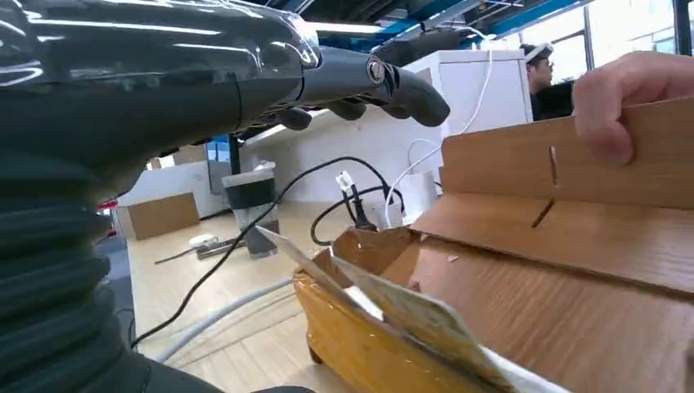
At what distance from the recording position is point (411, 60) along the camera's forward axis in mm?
506
